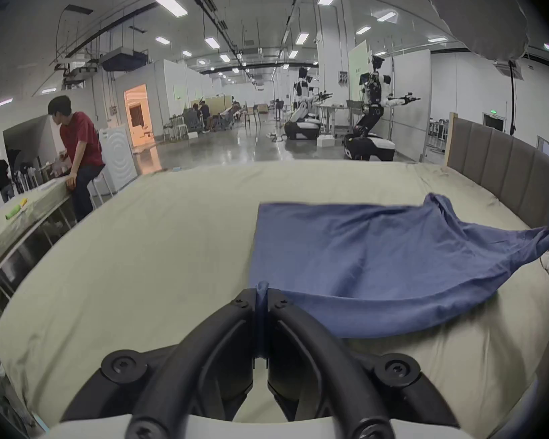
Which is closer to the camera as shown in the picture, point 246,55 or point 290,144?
point 290,144

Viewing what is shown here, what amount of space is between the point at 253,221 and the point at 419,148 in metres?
3.027

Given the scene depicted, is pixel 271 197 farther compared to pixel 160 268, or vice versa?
pixel 271 197

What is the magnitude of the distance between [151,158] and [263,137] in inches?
105.91

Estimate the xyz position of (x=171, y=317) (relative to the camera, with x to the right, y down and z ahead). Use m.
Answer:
(-0.157, 0.156, 0.243)

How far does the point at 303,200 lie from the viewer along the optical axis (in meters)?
0.557

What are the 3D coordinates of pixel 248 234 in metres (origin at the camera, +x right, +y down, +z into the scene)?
(-0.058, 0.033, 0.427)

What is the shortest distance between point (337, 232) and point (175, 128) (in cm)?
663.4

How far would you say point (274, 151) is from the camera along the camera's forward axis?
3.039 meters

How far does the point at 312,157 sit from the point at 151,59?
731.3 cm

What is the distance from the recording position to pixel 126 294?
267 mm

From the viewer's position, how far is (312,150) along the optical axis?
3009mm

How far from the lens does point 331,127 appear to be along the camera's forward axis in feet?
12.057

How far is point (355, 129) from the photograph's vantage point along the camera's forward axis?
233.0 centimetres

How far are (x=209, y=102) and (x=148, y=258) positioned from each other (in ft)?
23.656

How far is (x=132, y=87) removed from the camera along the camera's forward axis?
14.822 ft

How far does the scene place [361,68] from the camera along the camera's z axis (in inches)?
107.16

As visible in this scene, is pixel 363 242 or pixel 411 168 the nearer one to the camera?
pixel 363 242

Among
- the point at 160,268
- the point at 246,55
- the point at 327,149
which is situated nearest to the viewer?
the point at 160,268

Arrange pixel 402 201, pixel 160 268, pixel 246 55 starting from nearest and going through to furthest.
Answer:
pixel 160 268
pixel 402 201
pixel 246 55

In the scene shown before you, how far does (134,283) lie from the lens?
291mm

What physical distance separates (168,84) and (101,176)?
234.96 inches

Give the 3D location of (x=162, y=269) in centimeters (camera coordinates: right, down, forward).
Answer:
(-22.1, 10.3, 32.9)
